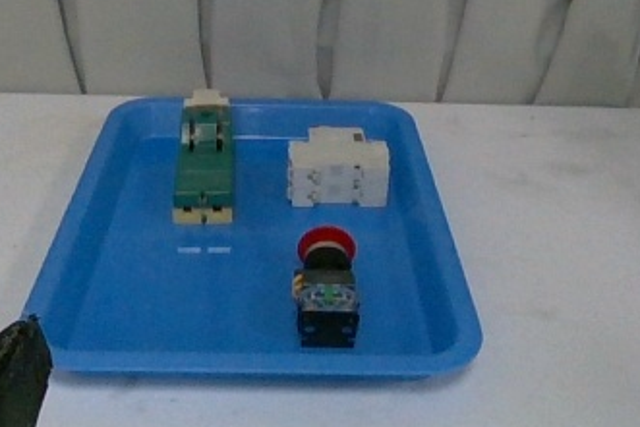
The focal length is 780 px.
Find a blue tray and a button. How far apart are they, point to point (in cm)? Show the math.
Blue tray: at (126, 292), depth: about 50.4 cm
Button: at (327, 284), depth: about 46.1 cm
Offset across the image: about 12.9 cm
Depth offset = 50.4 - 46.1 = 4.3 cm
Total distance = sqrt(offset across the image^2 + depth offset^2) = sqrt(12.9^2 + 4.3^2) = 13.6 cm
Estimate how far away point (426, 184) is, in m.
0.568
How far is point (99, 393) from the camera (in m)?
0.431
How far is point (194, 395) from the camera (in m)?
0.431
